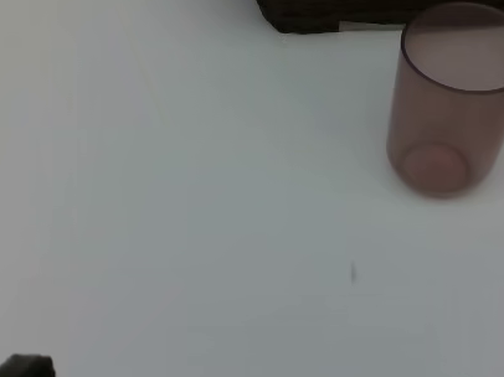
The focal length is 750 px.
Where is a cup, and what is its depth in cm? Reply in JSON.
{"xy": [459, 94], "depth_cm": 37.2}
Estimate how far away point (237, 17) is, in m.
0.563
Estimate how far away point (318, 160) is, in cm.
47.2
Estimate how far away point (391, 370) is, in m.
0.382
